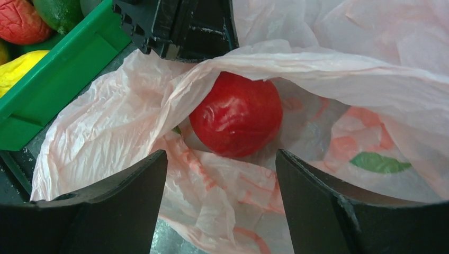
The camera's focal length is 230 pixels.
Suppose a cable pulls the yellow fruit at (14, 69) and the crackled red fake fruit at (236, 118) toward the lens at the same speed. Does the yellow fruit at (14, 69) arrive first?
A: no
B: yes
A

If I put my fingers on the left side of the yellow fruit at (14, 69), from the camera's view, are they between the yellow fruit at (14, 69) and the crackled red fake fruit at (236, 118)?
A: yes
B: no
B

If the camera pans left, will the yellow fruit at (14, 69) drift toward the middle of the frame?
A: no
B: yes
B

